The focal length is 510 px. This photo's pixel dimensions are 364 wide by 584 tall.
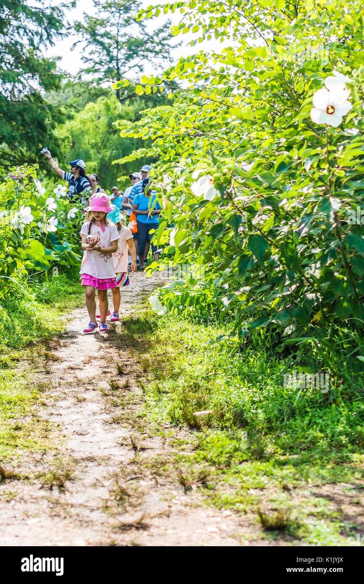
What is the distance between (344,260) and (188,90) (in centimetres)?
240

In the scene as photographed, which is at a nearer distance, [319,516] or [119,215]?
[319,516]

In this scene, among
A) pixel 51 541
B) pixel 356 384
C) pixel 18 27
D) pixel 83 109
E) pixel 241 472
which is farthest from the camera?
pixel 83 109

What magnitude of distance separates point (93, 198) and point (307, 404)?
3.67 metres

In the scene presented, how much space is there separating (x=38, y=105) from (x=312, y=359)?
675 inches

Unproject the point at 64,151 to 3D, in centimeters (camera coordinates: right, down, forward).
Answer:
(-470, -563, 2066)

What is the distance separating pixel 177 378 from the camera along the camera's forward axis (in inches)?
152

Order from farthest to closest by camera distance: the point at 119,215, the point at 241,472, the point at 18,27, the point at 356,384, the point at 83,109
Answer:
1. the point at 83,109
2. the point at 18,27
3. the point at 119,215
4. the point at 356,384
5. the point at 241,472

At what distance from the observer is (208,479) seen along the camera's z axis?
245 cm

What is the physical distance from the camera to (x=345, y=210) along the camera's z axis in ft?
9.56

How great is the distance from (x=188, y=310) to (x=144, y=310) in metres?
1.28

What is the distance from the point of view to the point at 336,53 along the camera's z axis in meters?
3.47

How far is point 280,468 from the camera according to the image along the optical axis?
2.51 metres

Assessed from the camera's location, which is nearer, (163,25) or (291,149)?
(291,149)

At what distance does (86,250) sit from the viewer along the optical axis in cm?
567

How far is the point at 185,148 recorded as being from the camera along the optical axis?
15.4 ft

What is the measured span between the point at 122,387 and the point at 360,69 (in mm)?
2592

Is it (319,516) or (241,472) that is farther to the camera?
(241,472)

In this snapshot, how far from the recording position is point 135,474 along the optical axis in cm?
254

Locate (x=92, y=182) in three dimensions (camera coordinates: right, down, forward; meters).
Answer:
(-1.66, -2.04, 9.56)

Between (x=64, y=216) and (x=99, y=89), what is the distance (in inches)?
1114

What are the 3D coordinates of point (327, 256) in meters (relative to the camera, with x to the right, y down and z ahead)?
(0.83, -0.20, 2.93)

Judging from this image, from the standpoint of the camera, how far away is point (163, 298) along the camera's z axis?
5.59 meters
